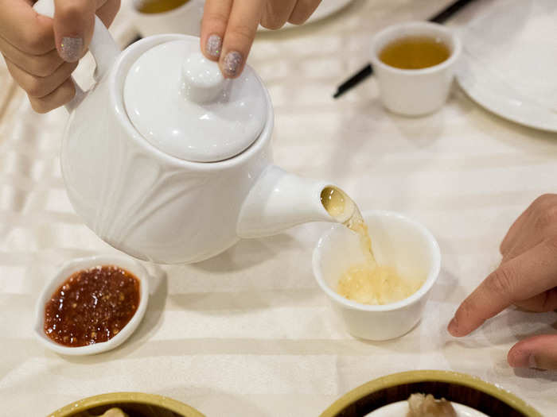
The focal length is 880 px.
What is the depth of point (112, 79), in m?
0.466
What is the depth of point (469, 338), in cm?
53.2
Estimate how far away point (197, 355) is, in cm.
54.8
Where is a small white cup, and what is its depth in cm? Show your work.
Position in the image: (389, 252)
Opposite edges: (360, 337), (397, 214)
Span in the image = sqrt((397 - 360)**2 + (337 - 214)**2) = 128 px
Actual span ~ 8.0 cm
Distance = focal length * actual span / span in the image = 880 * 8.0 / 128 = 55.0 cm
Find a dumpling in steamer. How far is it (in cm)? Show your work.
Position in the image: (429, 407)
Opposite edges: (408, 403), (456, 412)
Span in the image = sqrt((456 - 408)**2 + (412 - 403)**2) = 49 px
Actual span ~ 2.4 cm
Distance = focal length * actual span / span in the image = 880 * 2.4 / 49 = 43.1 cm
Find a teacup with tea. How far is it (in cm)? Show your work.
Position in the image: (414, 66)
Opposite edges: (404, 114), (424, 22)
Span in the image = sqrt((424 - 404)**2 + (114 - 22)**2) = 94 px
Actual span ~ 7.2 cm
Distance = focal length * actual span / span in the image = 880 * 7.2 / 94 = 67.4 cm
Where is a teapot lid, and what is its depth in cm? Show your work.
Position in the image: (193, 104)
Opposite edges: (128, 75), (260, 133)
Span in the image = sqrt((260 - 128)**2 + (133 - 75)**2) = 144 px
Actual span ~ 7.5 cm
Distance = focal length * actual span / span in the image = 880 * 7.5 / 144 = 45.8 cm
